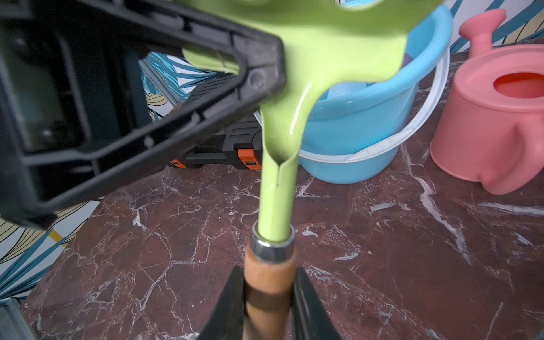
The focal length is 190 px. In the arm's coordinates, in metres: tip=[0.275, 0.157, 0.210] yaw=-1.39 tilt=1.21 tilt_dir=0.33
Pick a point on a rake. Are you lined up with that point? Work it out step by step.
Rake: at (269, 264)
Spot straight below the gripper: (268, 276)
Offset right in the picture ≈ 0.012 m
Offset up in the picture ≈ -0.003 m
Picture right, in the arm's axes = (cos(yaw), sin(yaw)) = (cos(-1.39), sin(-1.39)) = (0.180, -0.984)
Picture up, in the arm's axes = (-sin(yaw), cos(yaw)) = (0.984, 0.180)
Move = offset right × picture right + offset up × picture up = 0.012 × (0.180, -0.984) + (-0.003) × (0.984, 0.180) = (-0.001, -0.012) m
Goal = tip + move = (0.275, 0.157) + (-0.001, -0.012) = (0.274, 0.145) m
Length of the move = √((-0.001)² + (-0.012)²) = 0.012 m
Lined up (within 0.02 m)? 0.012 < 0.02, so yes
